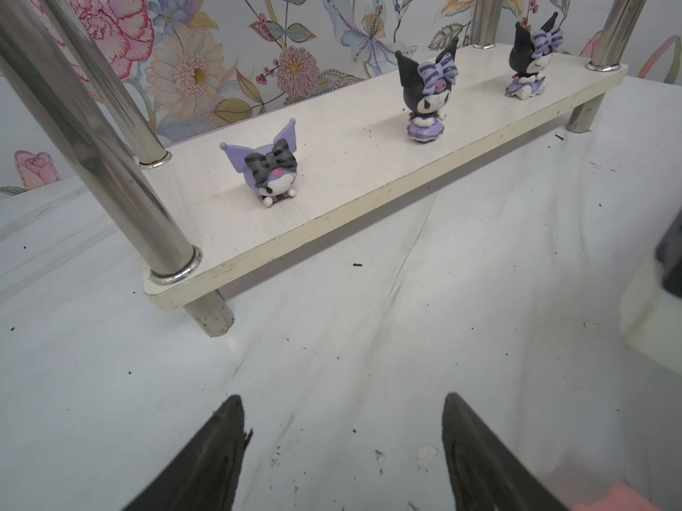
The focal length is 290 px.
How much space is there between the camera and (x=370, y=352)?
0.20 m

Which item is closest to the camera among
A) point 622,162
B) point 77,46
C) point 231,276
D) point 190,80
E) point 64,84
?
point 64,84

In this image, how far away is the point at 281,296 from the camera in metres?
0.24

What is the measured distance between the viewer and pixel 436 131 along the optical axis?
236mm

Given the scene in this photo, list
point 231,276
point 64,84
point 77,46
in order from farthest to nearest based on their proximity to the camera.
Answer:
point 77,46 → point 231,276 → point 64,84

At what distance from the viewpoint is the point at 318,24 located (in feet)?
1.75

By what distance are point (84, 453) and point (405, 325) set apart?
0.21 metres

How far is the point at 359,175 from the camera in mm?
223

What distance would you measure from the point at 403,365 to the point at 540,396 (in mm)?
78

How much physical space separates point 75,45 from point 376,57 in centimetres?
56.0

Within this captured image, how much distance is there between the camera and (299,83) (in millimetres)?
568

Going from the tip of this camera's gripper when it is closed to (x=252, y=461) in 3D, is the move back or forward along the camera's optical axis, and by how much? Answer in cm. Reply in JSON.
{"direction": "forward", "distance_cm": 6.9}

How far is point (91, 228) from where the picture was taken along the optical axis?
33.7 centimetres

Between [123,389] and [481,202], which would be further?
[481,202]

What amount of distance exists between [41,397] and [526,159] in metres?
0.48

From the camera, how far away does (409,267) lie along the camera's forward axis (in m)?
0.24

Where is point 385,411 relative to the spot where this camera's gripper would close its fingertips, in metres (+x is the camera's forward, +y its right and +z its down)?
(0.077, 0.026, 0.038)

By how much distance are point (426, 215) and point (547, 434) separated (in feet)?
0.60

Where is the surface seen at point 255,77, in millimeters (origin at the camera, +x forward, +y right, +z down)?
(527, -158, -310)

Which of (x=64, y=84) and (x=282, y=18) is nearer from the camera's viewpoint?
(x=64, y=84)

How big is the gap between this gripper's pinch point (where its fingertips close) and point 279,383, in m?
0.11

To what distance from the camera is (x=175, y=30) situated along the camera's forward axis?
441 millimetres

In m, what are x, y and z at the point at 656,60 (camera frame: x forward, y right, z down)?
(0.459, 0.521, -0.301)

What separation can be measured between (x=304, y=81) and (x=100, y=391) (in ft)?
1.85

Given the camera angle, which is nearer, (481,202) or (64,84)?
(64,84)

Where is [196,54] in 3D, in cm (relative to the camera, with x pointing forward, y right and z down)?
(46.8, -23.8, -31.0)

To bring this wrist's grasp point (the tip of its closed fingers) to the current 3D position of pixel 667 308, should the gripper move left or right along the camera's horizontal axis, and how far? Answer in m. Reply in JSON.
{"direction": "right", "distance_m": 0.084}
